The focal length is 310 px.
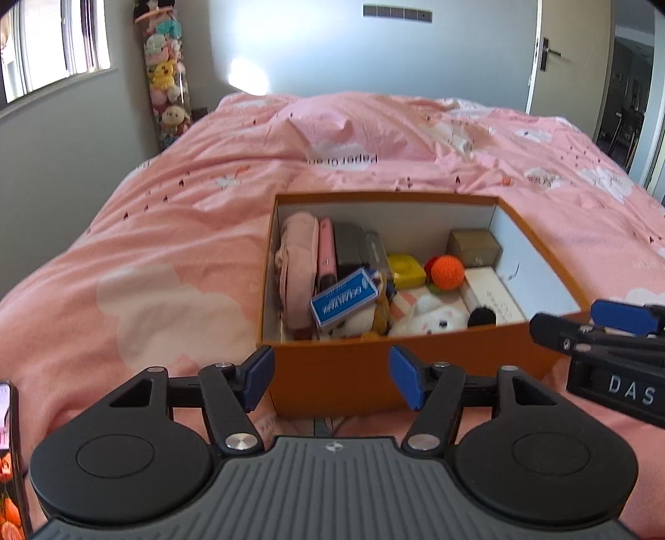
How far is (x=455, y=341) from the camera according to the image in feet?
0.649

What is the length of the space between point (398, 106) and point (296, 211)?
542 mm

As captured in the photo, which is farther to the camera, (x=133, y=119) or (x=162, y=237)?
(x=133, y=119)

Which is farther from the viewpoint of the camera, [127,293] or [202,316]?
[202,316]

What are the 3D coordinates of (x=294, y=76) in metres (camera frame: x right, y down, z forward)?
(-0.247, -1.297, 1.680)

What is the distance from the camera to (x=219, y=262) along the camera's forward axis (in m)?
0.318

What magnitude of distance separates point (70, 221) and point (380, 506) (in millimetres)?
1649

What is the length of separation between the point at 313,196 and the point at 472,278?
0.221 meters

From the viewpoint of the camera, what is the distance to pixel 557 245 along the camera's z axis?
13.21 inches

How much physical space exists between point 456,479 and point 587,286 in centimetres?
35.9

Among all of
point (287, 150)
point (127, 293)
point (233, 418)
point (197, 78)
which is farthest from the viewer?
point (197, 78)

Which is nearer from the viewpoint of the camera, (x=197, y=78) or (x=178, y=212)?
(x=178, y=212)

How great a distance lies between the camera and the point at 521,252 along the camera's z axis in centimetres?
32.7

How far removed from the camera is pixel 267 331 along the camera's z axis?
0.729 feet

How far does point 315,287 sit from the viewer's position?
0.300 m

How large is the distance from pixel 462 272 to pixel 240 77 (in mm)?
2007

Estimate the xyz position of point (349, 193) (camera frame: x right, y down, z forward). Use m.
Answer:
(0.019, -0.098, 0.352)

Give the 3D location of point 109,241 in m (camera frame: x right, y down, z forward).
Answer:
(-0.245, -0.040, 0.274)

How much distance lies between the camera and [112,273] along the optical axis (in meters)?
0.227

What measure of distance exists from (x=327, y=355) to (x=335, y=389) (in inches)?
1.93

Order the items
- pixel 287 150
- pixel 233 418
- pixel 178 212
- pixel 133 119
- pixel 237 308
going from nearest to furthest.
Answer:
pixel 233 418
pixel 237 308
pixel 178 212
pixel 287 150
pixel 133 119

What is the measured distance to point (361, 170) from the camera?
2.110 feet

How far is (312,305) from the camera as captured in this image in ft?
0.932
